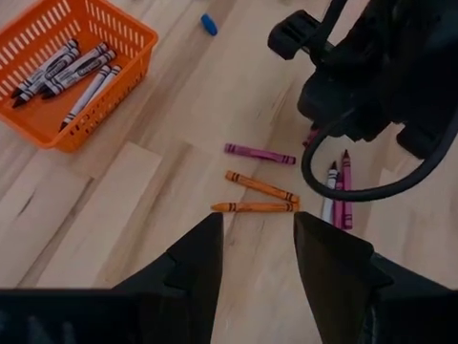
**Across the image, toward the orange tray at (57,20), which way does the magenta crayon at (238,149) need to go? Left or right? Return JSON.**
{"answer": "left"}

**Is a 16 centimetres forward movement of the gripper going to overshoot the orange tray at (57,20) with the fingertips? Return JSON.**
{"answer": false}

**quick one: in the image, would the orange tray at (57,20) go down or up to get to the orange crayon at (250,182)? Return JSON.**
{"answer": "down"}

